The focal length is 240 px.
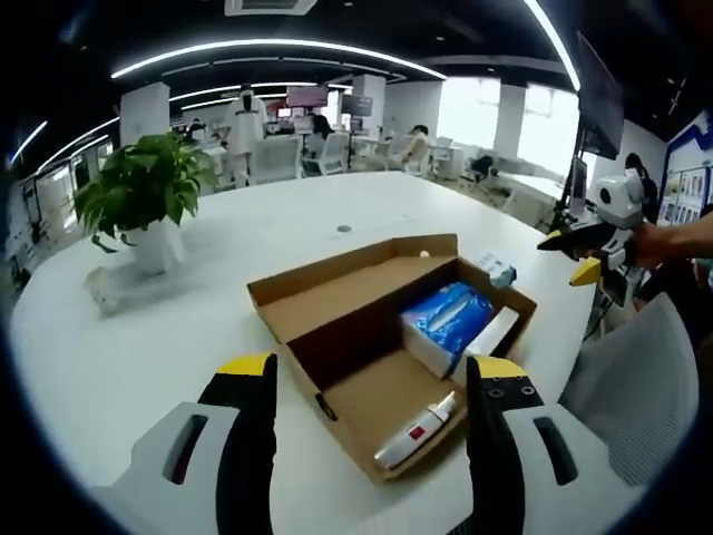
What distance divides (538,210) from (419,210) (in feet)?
7.35

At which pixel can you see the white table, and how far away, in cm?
(167, 301), 32.8 cm

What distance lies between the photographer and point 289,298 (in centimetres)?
34.5

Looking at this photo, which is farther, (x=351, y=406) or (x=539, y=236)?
(x=539, y=236)

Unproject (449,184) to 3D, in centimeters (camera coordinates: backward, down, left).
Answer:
(-431.0, -147.4, -163.2)

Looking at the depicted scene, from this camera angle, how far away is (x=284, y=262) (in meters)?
0.47

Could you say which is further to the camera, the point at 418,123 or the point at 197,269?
the point at 418,123

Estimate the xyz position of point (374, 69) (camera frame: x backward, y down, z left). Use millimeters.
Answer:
(-4750, -4979, -215)

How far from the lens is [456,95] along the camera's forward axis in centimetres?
446.0

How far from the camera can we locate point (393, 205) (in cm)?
80.2

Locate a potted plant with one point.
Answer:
[146, 207]

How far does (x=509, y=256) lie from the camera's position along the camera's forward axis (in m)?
0.56

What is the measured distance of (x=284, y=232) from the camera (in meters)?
0.58

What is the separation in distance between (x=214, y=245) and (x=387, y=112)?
7.43 m

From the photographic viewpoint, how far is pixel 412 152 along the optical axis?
2971mm

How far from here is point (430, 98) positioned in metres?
5.04

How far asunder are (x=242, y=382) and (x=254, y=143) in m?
2.12

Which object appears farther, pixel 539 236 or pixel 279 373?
pixel 539 236

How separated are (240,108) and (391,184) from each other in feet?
7.03
